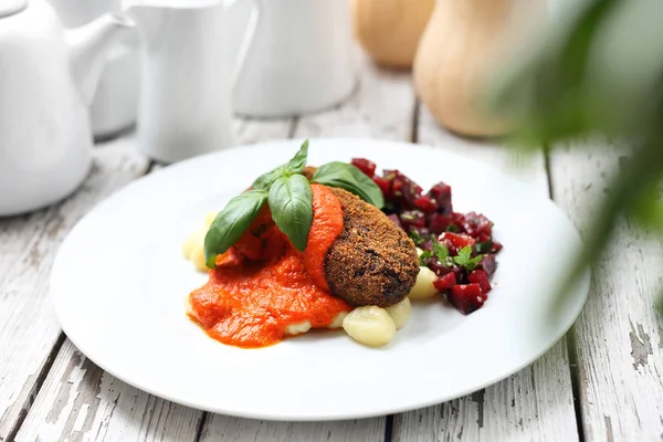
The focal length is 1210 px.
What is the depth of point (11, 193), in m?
0.788
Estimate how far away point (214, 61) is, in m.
0.857
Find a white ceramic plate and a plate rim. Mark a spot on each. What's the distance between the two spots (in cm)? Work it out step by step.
White ceramic plate: pixel (312, 369), depth ≈ 61.8 cm
Plate rim: pixel (336, 416), depth ≈ 57.7 cm
Offset across the image ≈ 2.1 cm
Depth offset = 61.8 - 57.7 = 4.1 cm
Straight-line distance = sqrt(offset across the image^2 + depth offset^2) = sqrt(2.1^2 + 4.1^2) = 4.6 cm
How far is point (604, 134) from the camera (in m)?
0.364
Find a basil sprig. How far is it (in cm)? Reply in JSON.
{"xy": [284, 202], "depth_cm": 66.1}
